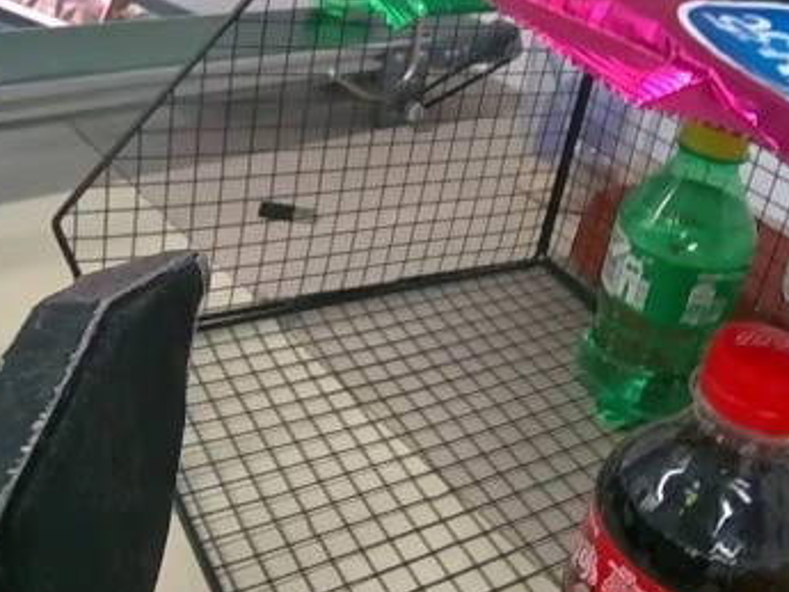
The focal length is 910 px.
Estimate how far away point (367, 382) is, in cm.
43.2
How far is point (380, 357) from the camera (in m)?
0.452
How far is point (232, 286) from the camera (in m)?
0.482
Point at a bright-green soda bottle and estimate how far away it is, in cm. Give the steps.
Location: (682, 245)
Edge pixels: (606, 259), (735, 299)
Span in pixels = √((735 − 606)² + (299 − 259)²) = 135 px
Actual span ≈ 5.7 cm
Distance = focal length × actual span ÷ span in pixels = 910 × 5.7 ÷ 135 = 38.4 cm
